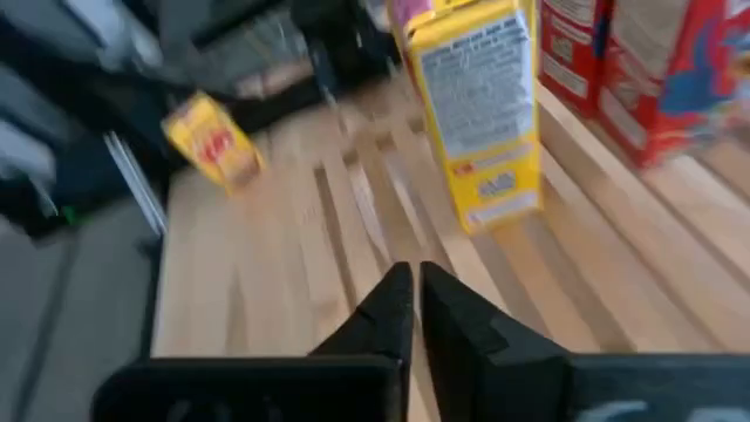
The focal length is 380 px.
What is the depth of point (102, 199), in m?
0.69
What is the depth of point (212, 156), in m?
0.53
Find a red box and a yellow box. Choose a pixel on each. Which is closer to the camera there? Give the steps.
Red box: pixel (670, 104), depth ≈ 16.0 cm
Yellow box: pixel (204, 134), depth ≈ 50.1 cm
Comparison: 16.0 < 50.1
Closer to the camera: red box
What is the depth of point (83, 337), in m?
0.52
